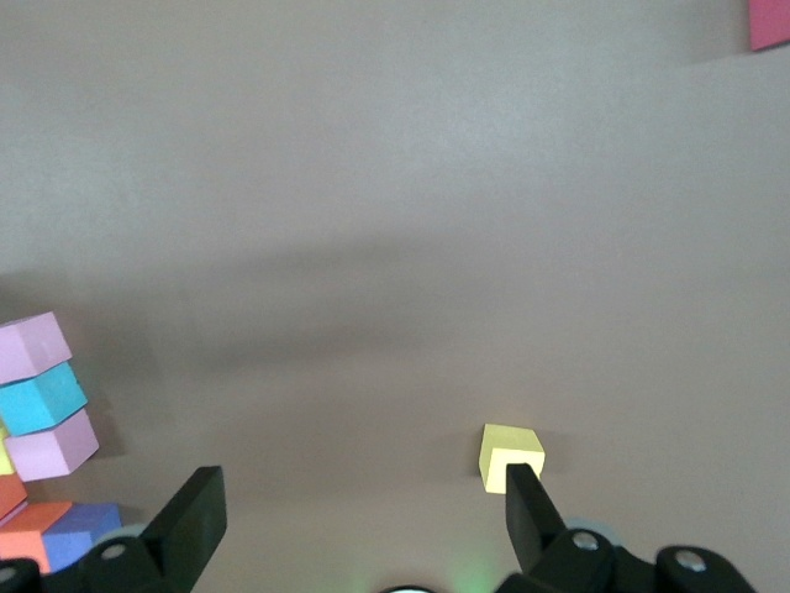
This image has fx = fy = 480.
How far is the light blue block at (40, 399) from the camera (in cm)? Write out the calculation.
Real size ≈ 6.4 cm
Edge pixels: (32, 378), (51, 428)
Size in pixels = √((51 - 32)² + (428 - 378)²) = 53 px
Depth = focal length × real size / size in pixels = 480 × 6.4 / 53 = 58.0 cm
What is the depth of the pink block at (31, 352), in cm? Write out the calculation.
Real size ≈ 6.7 cm
Edge pixels: (23, 319), (37, 375)
Size in pixels = √((37 - 23)² + (375 - 319)²) = 58 px
Depth = focal length × real size / size in pixels = 480 × 6.7 / 58 = 55.4 cm
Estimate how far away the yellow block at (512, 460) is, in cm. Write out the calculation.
Real size ≈ 7.3 cm
Edge pixels: (480, 456), (542, 465)
Size in pixels = √((542 - 480)² + (465 - 456)²) = 63 px
Depth = focal length × real size / size in pixels = 480 × 7.3 / 63 = 55.6 cm
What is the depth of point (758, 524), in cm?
63.5
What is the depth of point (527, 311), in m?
0.571
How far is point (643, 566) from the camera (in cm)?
10.3
